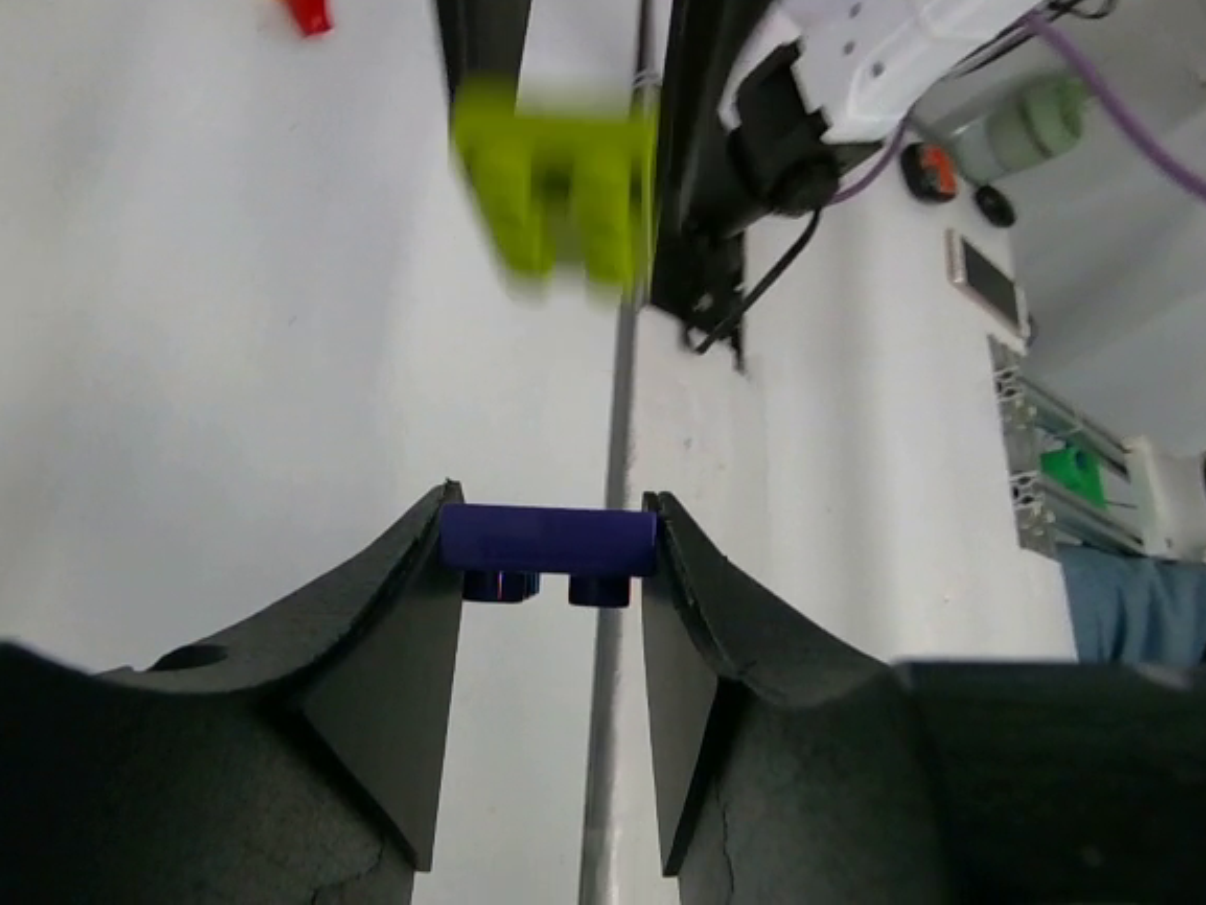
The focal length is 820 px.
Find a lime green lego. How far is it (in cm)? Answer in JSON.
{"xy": [563, 182], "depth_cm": 12.5}
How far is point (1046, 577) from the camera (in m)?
0.817
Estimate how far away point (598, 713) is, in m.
0.428
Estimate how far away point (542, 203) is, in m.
0.128
